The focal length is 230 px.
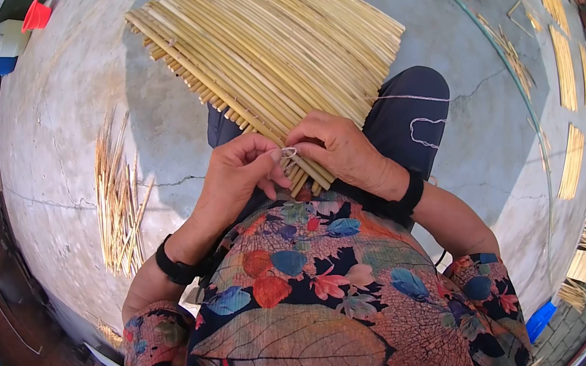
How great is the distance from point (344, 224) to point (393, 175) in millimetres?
83

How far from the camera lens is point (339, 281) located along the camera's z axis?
195 mm

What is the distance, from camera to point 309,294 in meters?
0.184

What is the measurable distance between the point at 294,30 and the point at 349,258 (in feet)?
1.232

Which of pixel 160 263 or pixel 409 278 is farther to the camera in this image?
pixel 160 263

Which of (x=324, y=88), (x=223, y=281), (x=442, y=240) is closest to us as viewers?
(x=223, y=281)

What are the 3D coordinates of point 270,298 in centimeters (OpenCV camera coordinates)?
(-1.9, 9.9, 17.9)

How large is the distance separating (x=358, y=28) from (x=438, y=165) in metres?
0.560

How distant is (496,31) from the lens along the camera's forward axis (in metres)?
0.514

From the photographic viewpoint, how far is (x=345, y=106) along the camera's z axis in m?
0.364

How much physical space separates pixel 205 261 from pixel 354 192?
0.237 m

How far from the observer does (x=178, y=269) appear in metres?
0.236

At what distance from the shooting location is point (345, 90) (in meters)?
0.370

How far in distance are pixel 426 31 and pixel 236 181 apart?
840 millimetres

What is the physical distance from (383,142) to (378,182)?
0.335 feet

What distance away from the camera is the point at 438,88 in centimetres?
28.4

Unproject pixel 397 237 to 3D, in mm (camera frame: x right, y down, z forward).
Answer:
(124, 66, 249)

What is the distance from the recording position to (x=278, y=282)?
192 mm

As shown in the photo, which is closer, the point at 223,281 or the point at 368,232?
the point at 223,281

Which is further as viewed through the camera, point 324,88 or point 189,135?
point 189,135

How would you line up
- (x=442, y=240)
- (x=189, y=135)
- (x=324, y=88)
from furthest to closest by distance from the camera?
(x=189, y=135)
(x=324, y=88)
(x=442, y=240)

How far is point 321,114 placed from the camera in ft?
0.889

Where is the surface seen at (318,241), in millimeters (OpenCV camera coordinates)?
(27, 64, 244)
